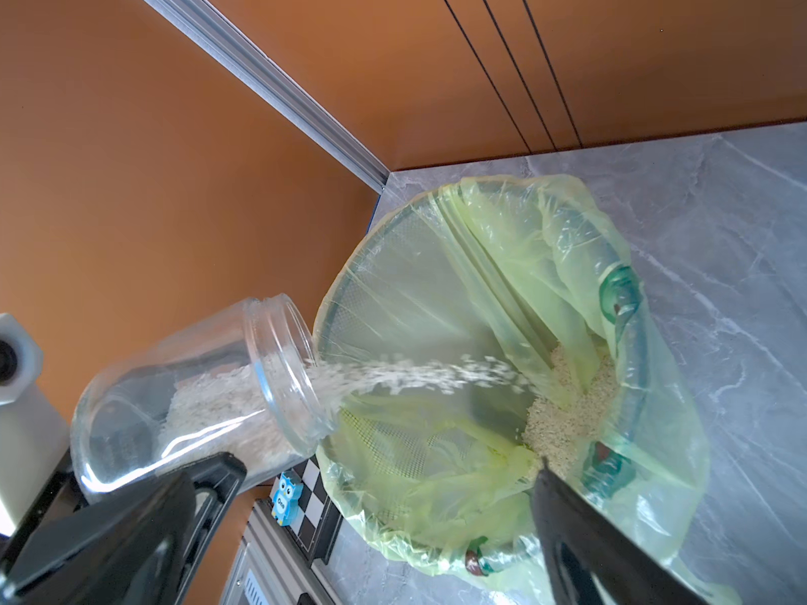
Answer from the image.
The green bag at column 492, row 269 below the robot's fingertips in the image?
no
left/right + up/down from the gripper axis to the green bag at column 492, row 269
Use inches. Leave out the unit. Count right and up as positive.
4, -1
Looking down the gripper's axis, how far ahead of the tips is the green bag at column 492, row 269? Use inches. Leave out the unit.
8
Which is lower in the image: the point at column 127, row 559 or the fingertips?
the point at column 127, row 559
